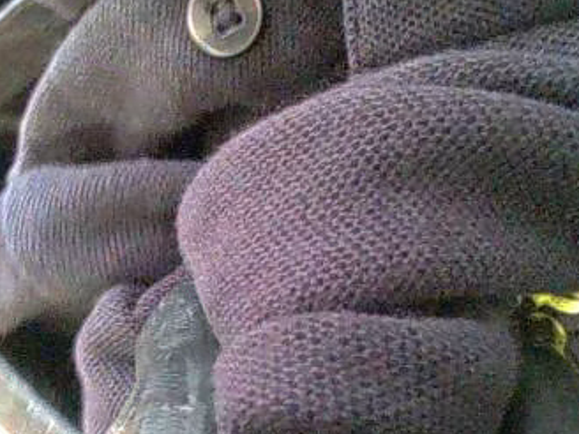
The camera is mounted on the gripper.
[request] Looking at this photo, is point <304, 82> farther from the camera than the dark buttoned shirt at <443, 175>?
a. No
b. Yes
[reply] b
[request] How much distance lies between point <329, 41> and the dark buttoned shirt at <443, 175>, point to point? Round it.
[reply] 1in
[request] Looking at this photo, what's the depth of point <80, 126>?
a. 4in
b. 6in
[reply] a
